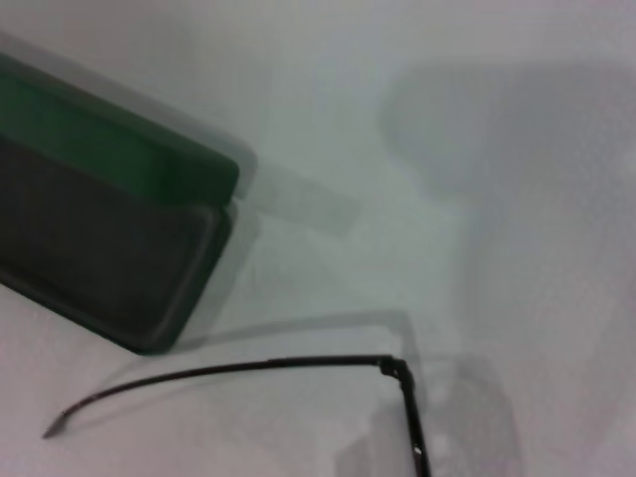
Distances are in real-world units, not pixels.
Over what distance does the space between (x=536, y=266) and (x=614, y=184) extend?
0.131ft

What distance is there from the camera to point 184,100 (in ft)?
0.78

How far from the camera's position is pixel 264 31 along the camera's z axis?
0.775ft

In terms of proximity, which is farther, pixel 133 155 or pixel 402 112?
pixel 402 112

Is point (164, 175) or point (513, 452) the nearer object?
point (164, 175)

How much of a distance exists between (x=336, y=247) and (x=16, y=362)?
0.14 meters

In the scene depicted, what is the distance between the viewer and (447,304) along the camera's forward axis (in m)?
0.22

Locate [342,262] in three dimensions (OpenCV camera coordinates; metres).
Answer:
(0.007, 0.008, 0.224)

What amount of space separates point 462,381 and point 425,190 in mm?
70

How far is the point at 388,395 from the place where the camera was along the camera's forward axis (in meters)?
0.22

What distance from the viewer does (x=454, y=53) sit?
22.5cm

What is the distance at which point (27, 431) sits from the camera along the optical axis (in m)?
0.24

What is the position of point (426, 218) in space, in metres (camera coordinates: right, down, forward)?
(0.038, -0.008, 0.221)

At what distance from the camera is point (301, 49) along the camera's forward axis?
0.23m

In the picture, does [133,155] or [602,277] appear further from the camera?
[602,277]

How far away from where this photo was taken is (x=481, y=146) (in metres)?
0.22

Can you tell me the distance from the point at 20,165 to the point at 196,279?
8.5 cm

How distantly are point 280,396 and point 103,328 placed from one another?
72mm

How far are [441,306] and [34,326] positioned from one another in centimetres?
16.0

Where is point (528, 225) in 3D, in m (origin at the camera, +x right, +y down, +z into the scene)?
(0.073, -0.005, 0.217)

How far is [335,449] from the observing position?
221 mm
